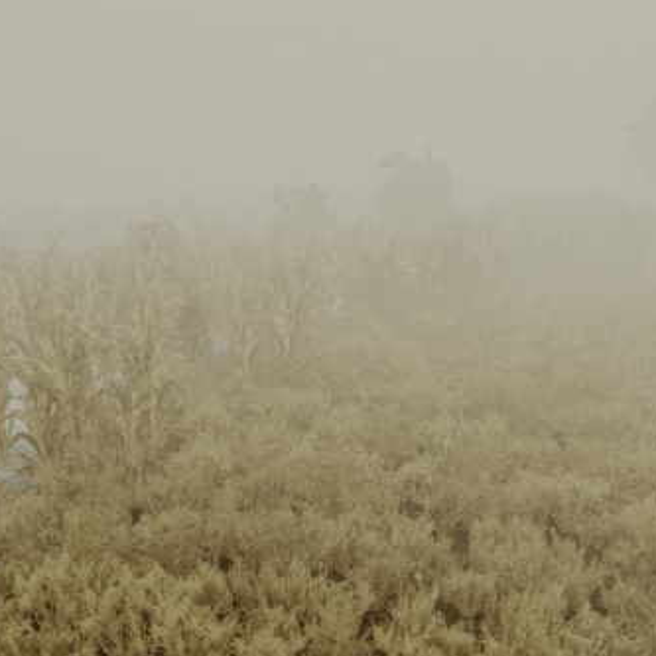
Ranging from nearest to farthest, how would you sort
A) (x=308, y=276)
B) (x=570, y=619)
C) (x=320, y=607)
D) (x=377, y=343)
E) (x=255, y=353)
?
(x=320, y=607) → (x=570, y=619) → (x=255, y=353) → (x=377, y=343) → (x=308, y=276)

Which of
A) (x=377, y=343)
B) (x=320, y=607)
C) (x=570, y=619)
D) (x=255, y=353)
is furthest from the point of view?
(x=377, y=343)

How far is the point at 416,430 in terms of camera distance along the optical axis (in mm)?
7152

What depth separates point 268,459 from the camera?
6418 mm

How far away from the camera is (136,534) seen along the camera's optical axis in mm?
5039

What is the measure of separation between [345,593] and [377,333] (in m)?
7.08

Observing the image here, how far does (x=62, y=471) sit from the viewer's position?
18.4ft

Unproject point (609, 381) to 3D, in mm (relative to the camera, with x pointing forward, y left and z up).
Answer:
(9058, -3640, -767)

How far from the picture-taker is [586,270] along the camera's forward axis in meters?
18.5

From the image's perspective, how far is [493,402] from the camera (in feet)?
25.5

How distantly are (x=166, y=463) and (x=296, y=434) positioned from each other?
4.94 feet

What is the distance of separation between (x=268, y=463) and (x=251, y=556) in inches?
62.6

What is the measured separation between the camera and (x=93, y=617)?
3.86 m

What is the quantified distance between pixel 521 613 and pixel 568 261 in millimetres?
15071

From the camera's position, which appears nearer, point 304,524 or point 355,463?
point 304,524

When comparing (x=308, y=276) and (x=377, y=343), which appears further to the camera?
(x=308, y=276)

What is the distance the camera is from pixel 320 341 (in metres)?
10.6

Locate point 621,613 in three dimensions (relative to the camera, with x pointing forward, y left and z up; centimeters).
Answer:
(481, -209, -210)

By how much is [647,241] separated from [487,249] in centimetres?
891

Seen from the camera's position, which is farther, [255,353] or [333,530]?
[255,353]

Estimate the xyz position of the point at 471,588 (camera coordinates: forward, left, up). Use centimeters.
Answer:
(486, -106, -200)

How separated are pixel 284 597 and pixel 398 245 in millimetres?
12103

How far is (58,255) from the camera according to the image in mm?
13236
